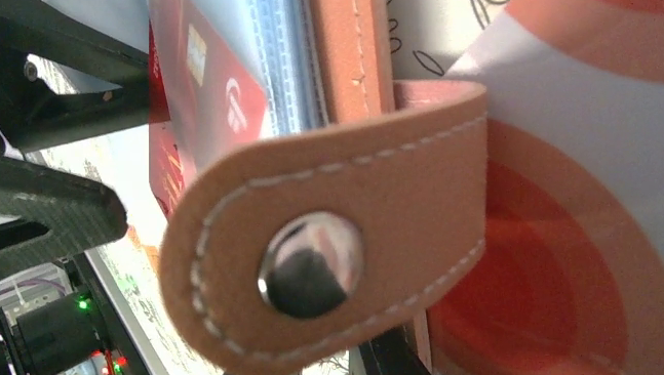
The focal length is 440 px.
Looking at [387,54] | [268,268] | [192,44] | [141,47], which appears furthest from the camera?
[141,47]

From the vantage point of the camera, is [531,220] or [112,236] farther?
[112,236]

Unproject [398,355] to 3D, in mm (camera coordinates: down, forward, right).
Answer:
(26, 69, 10)

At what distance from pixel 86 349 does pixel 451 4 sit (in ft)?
1.42

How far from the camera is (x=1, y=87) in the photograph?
130mm

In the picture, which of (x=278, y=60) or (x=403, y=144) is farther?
(x=278, y=60)

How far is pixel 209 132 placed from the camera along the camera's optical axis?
10.4cm

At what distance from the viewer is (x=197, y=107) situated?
4.13 inches

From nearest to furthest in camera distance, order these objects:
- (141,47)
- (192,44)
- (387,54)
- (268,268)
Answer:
(268,268) → (387,54) → (192,44) → (141,47)

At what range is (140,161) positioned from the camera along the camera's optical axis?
0.20 m

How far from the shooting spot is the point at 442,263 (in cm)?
5.7

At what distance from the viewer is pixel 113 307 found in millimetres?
378

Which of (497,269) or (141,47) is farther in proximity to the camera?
(141,47)

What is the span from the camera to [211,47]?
0.09 metres

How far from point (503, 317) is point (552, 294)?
1.0cm

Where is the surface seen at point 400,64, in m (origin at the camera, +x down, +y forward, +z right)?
(-0.020, 0.071, 0.011)

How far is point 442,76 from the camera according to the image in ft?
0.22

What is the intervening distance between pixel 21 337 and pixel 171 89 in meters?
0.36

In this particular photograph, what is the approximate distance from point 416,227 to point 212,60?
0.06 m

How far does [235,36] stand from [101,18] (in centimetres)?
6.6

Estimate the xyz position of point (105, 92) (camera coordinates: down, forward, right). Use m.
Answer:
(-0.029, 0.130, -0.069)

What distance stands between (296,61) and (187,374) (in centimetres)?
24.7

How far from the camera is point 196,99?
0.343 feet
